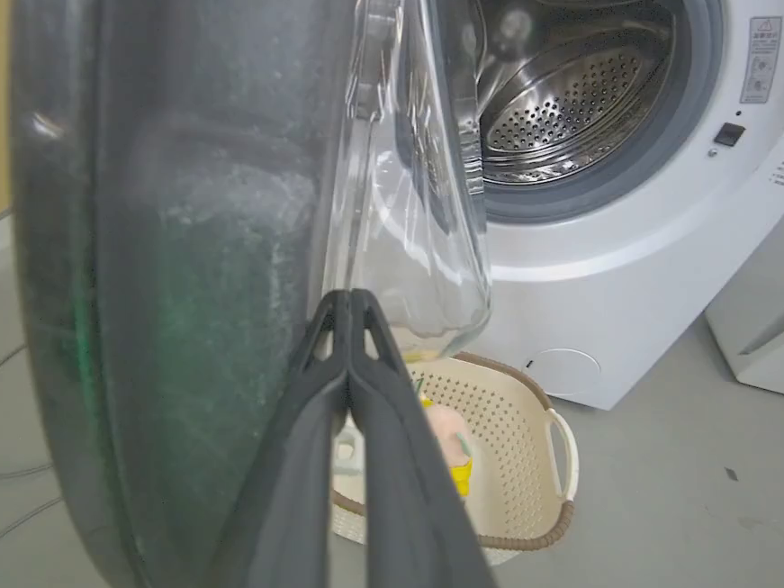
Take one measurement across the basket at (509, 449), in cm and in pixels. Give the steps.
Physical size ≈ 23.7 cm
Opposite edges: (472, 355), (549, 546)
Apparent size = √((549 - 472)² + (546 - 355)²) = 206 px
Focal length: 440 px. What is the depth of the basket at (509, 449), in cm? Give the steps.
Depth = focal length × physical size / apparent size = 440 × 23.7 / 206 = 50.6 cm
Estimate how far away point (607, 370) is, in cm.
65.6
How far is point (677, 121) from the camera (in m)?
0.448
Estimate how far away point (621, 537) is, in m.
0.586
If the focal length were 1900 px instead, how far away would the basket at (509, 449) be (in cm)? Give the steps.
Depth = focal length × physical size / apparent size = 1900 × 23.7 / 206 = 218.6 cm
